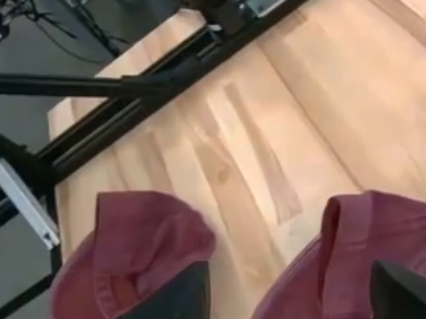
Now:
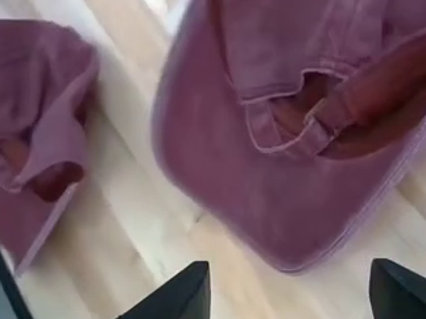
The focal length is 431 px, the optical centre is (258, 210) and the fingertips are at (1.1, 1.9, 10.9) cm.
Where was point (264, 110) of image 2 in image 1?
out of view
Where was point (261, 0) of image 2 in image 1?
[356, 258]
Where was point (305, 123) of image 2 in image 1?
out of view
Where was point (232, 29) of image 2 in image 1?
[332, 272]
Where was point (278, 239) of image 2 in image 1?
out of view
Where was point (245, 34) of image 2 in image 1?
[340, 277]
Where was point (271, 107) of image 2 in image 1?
out of view
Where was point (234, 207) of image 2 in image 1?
out of view
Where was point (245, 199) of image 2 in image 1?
out of view
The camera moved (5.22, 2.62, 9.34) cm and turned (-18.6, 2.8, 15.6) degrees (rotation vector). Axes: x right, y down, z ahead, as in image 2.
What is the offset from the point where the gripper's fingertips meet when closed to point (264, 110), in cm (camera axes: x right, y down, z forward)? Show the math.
In image 1: out of view, so can't triangulate
Depth: about 26.0 cm
Right of the camera = (x - centre x) * depth / focal length = (264 - 258) * 26.0 / 431 = 0.4 cm
Down from the camera = (y - centre y) * depth / focal length = (110 - 210) * 26.0 / 431 = -6.0 cm
Offset = (right, down, depth) - fingertips = (0.4, -6.0, 26.0) - (1.1, 1.9, 10.9) = (-0.7, -7.9, 15.1) cm
Is that point where the fingertips would close? no
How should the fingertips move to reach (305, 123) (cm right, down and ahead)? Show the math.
In image 1: out of view, so can't triangulate
Depth: about 24.7 cm
Right of the camera = (x - centre x) * depth / focal length = (305 - 258) * 24.7 / 431 = 2.7 cm
Down from the camera = (y - centre y) * depth / focal length = (123 - 210) * 24.7 / 431 = -5.0 cm
Offset = (right, down, depth) - fingertips = (2.7, -5.0, 24.7) - (1.1, 1.9, 10.9) = (1.6, -6.9, 13.8) cm
Is that point where the fingertips would close? no
